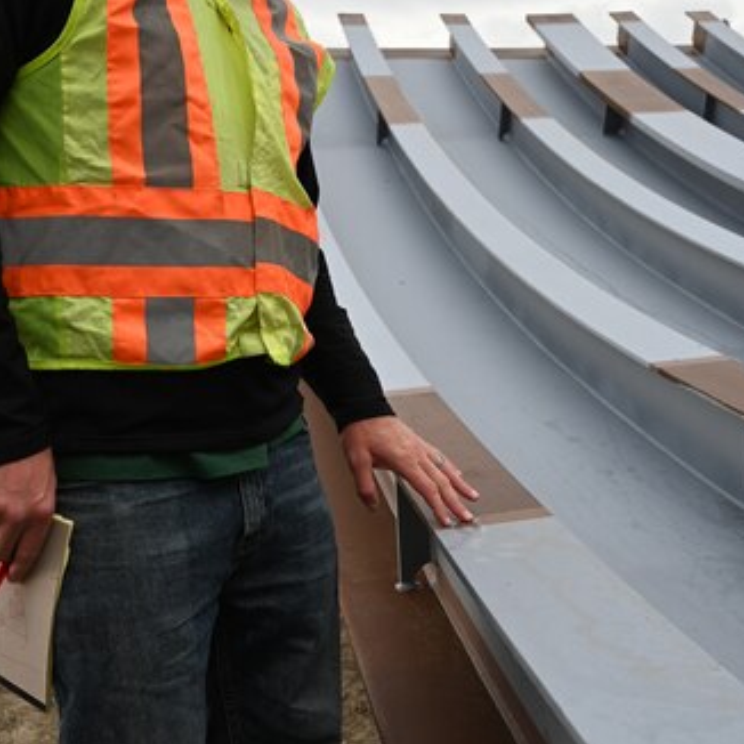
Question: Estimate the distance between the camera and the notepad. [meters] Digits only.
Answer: 1.34

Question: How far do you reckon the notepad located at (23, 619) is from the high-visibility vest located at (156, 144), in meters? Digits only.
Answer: 0.53

